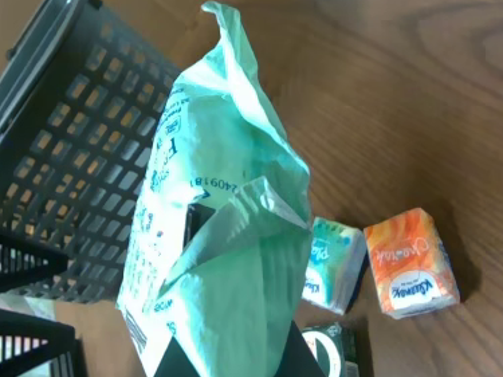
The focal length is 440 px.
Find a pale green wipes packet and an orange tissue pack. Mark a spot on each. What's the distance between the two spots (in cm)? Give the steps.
Pale green wipes packet: at (211, 291), depth ≈ 7.0 cm
Orange tissue pack: at (411, 267), depth ≈ 32.6 cm
Offset in the image plane ≈ 15.2 cm
Depth offset = 32.6 − 7.0 = 25.6 cm
Total distance = √(offset in the image plane² + depth offset²) = √(15.2² + 25.6²) = 29.8 cm
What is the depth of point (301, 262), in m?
0.079
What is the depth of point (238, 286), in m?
0.071
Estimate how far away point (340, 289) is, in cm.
37.2
